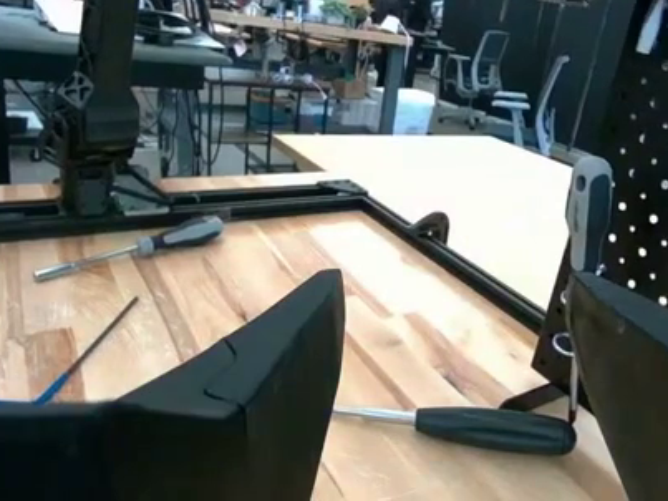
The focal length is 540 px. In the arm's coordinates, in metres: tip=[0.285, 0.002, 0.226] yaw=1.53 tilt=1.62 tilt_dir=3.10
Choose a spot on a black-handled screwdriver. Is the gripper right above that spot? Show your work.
Black-handled screwdriver: pixel (494, 430)
Spot straight below the gripper: below the picture
Gap right in the picture ≈ 0.077 m
Gap up in the picture ≈ 0.223 m
Picture right, in the arm's axes = (cos(yaw), sin(yaw)) = (cos(1.53), sin(1.53)) = (0.041, 0.999)
Picture up, in the arm's axes = (-sin(yaw), cos(yaw)) = (-0.999, 0.041)
Move = gap right · picture right + gap up · picture up = 0.077 · (0.041, 0.999) + 0.223 · (-0.999, 0.041) = (-0.220, 0.086) m
New position = tip + move = (0.285, 0.002) + (-0.220, 0.086) = (0.065, 0.088) m
Length of the move = √((-0.220)² + 0.086²) = 0.236 m
Lined up (within 0.02 m)? 0.236 ≥ 0.02, so no
